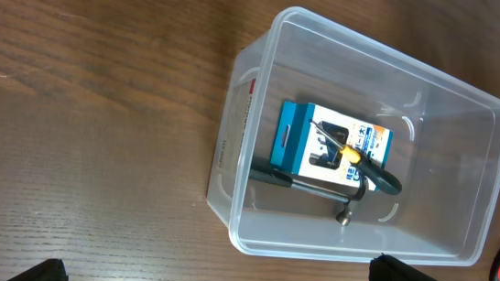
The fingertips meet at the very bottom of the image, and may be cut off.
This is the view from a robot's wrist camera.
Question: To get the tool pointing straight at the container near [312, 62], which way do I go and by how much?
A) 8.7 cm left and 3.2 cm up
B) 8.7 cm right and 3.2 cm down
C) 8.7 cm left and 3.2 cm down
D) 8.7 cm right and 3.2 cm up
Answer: D

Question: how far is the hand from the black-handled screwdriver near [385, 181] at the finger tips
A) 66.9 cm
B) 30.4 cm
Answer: B

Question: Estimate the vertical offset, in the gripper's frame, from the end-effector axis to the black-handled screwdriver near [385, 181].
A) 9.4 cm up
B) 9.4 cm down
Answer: B

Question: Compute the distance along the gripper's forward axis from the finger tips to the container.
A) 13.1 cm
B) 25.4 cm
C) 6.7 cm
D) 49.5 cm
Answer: B

